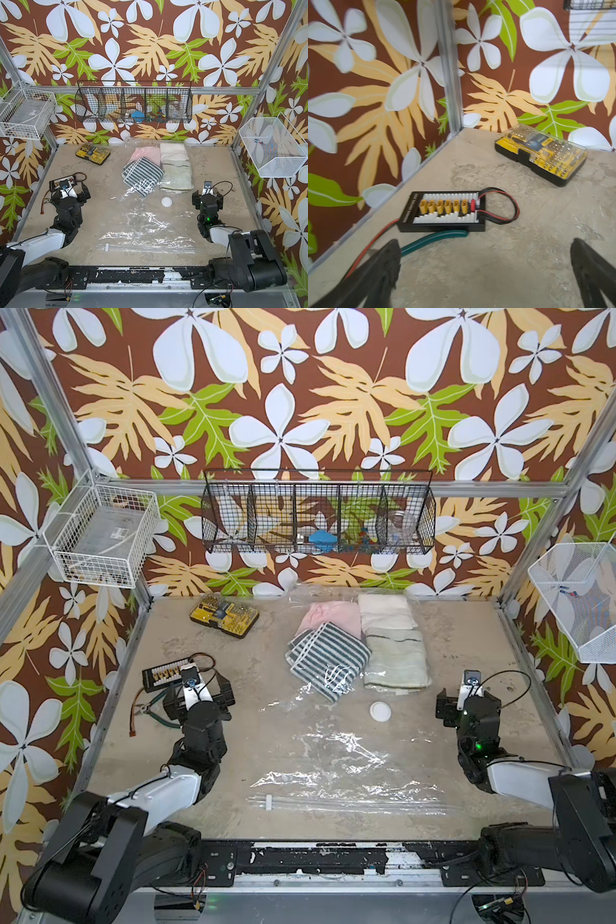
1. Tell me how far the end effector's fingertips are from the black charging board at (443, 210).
21.2 centimeters.
